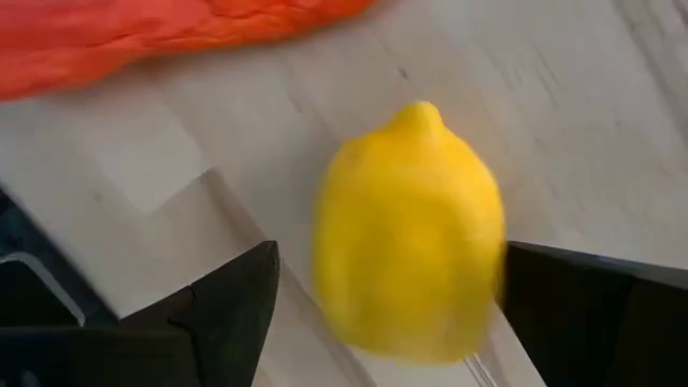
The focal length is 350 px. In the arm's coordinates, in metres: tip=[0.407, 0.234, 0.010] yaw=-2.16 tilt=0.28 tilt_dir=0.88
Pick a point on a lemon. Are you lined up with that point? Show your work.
Lemon: at (409, 232)
Going straight down, the gripper lands at: (385, 253)
Offset right in the image ≈ 0.007 m
Offset up in the image ≈ 0.013 m
Image right, in the arm's axes = (cos(yaw), sin(yaw)) = (cos(-2.16), sin(-2.16)) = (-0.556, -0.831)
Image up, in the arm's axes = (-sin(yaw), cos(yaw)) = (0.831, -0.556)
Move = offset right × image right + offset up × image up = 0.007 × (-0.556, -0.831) + 0.013 × (0.831, -0.556) = (0.007, -0.013) m
New position = tip + move = (0.407, 0.234) + (0.007, -0.013) = (0.414, 0.221) m
Length of the move = √(0.007² + (-0.013)²) = 0.015 m
Lined up (within 0.02 m)? 0.015 < 0.02, so yes
